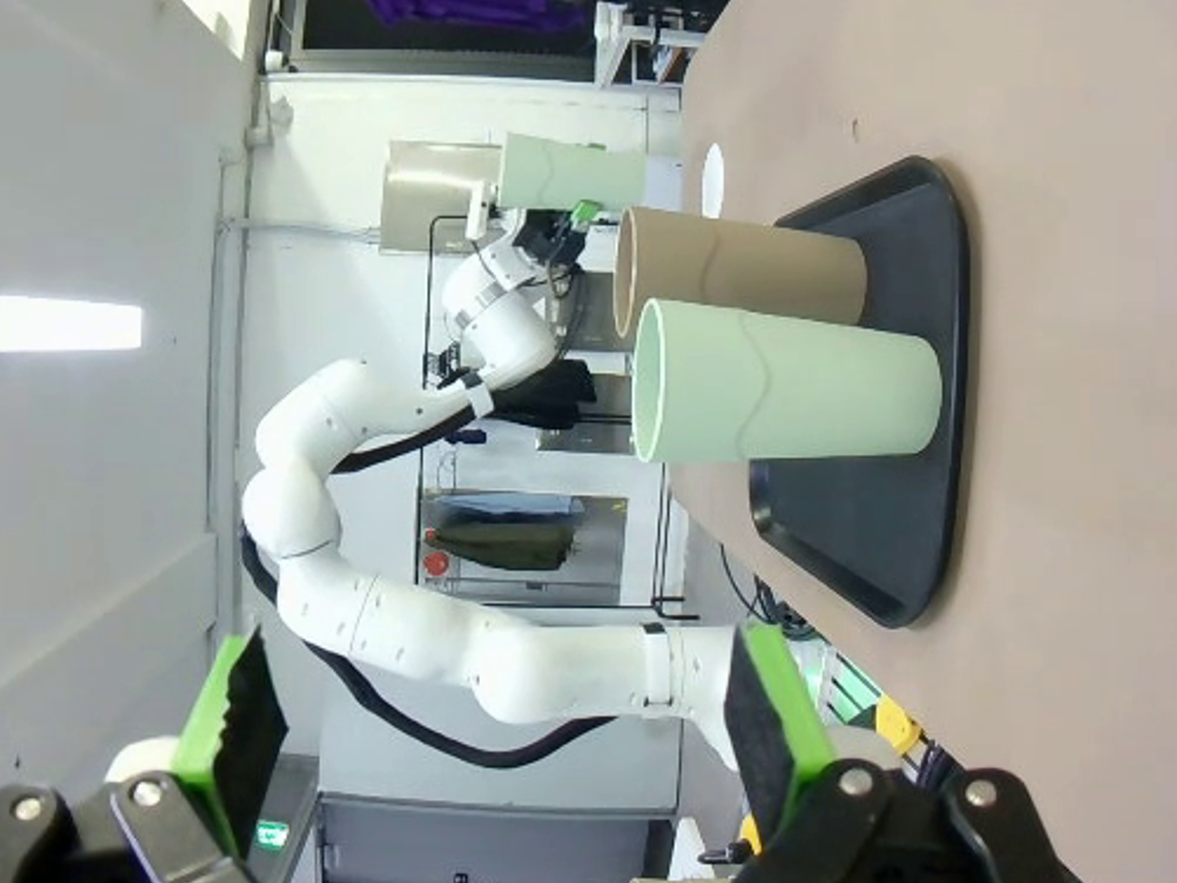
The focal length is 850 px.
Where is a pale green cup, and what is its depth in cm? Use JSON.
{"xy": [731, 386], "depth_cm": 40.1}
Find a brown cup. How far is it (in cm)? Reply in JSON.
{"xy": [675, 257], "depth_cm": 50.1}
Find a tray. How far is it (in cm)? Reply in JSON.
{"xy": [863, 522], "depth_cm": 49.9}
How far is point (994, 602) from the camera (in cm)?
34.7
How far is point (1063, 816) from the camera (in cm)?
26.3
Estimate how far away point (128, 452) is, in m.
3.30
